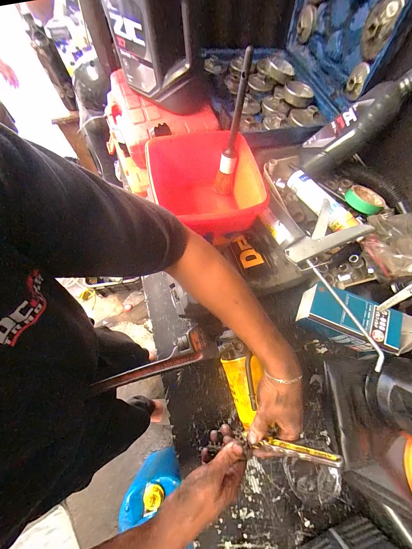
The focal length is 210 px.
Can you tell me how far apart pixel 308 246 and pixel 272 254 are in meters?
0.074

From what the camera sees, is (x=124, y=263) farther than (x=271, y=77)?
No

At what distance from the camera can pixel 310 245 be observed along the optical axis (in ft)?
1.337

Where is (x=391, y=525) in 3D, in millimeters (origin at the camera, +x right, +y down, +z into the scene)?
(259, 352, 278)

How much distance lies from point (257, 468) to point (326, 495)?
12.3 cm

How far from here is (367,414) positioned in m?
0.362

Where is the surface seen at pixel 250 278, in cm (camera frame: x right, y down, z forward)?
(9.3, 0.9, 43.5)

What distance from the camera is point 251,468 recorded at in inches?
14.77

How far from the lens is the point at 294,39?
0.721 m

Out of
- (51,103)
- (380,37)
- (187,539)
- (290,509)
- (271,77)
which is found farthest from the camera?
(51,103)

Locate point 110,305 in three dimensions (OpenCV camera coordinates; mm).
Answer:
(-666, 218, 1488)

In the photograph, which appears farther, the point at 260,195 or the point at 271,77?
the point at 271,77

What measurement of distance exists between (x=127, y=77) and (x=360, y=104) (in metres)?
0.565

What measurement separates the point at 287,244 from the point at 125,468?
138.3 centimetres

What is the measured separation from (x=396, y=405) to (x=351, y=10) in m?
0.888

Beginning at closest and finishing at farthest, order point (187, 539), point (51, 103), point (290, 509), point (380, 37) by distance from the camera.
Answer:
point (187, 539), point (290, 509), point (380, 37), point (51, 103)

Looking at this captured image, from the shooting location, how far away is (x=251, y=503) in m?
0.357

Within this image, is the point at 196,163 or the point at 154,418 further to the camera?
the point at 154,418

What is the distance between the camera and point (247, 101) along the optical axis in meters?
0.591

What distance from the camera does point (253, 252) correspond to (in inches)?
17.89

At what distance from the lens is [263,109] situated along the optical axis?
0.574 metres

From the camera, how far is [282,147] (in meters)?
0.580

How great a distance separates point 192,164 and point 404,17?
49.0cm
